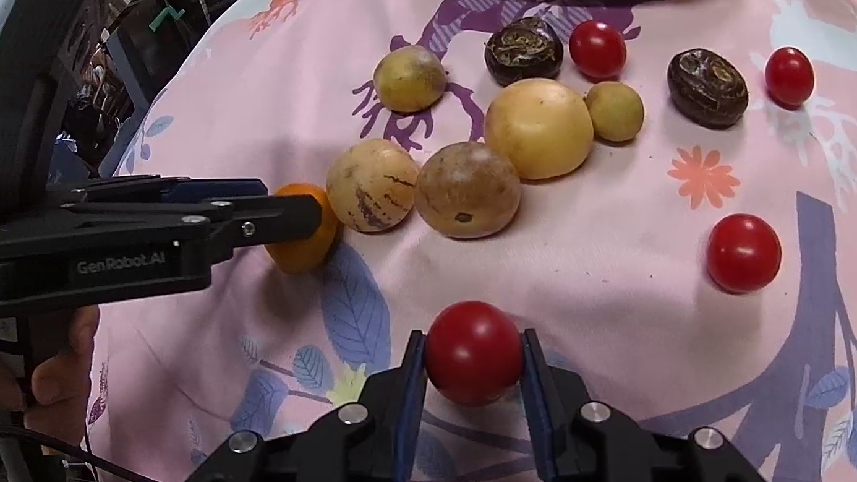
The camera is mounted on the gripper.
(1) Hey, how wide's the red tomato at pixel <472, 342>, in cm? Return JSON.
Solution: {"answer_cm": 2.8}
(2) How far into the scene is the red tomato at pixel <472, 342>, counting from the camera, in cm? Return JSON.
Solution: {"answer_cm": 10.4}
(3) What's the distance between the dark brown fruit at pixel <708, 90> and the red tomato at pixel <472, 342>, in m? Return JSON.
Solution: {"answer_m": 0.148}
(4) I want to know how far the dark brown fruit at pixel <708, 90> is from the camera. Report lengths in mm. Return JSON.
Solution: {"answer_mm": 139}
